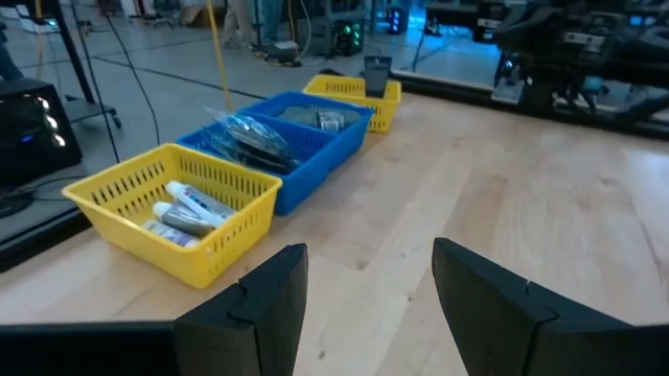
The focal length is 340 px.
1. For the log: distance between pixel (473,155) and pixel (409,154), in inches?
3.7 in.
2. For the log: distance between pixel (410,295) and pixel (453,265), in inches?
7.9 in.
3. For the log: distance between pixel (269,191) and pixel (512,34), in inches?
14.2 in.
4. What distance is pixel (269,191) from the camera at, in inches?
11.7 in.
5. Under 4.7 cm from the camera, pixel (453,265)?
No.
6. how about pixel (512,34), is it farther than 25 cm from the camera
Yes.
